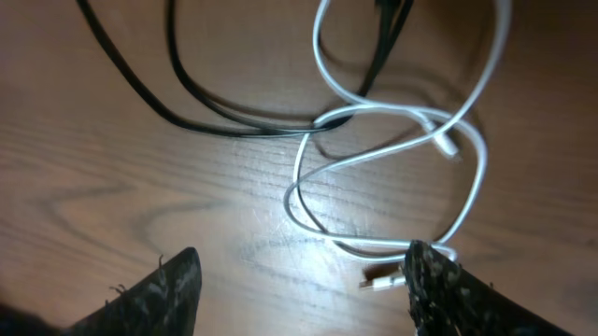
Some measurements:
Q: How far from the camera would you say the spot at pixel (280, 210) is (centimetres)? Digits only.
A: 22.0
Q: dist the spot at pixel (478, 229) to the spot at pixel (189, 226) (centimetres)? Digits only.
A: 21.0
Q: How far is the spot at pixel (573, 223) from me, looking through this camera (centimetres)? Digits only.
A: 17.9
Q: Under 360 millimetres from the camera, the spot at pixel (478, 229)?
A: yes
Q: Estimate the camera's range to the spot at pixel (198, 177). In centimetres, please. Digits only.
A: 22.7
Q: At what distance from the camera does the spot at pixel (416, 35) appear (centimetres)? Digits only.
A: 16.4
